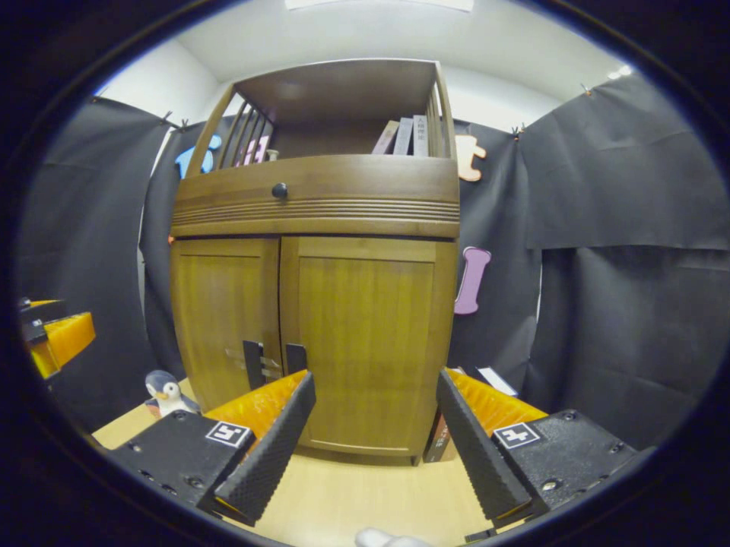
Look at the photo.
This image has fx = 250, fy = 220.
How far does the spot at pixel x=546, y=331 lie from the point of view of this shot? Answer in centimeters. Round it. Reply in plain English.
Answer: The range from the camera to the spot at pixel x=546, y=331 is 82 centimeters.
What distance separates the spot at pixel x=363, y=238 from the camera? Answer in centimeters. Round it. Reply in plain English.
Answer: Relative to the camera, the spot at pixel x=363, y=238 sits at a depth of 37 centimeters.
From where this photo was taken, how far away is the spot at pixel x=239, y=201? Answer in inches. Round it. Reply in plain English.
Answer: In this image, the depth of the spot at pixel x=239, y=201 is roughly 15 inches.
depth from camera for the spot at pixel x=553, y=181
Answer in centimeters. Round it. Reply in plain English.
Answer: The distance between the lens and the spot at pixel x=553, y=181 is 73 centimeters.
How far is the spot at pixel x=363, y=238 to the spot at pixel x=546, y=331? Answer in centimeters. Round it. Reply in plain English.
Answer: The spot at pixel x=363, y=238 and the spot at pixel x=546, y=331 are 98 centimeters apart.
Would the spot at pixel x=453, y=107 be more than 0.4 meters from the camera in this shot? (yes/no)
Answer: Yes
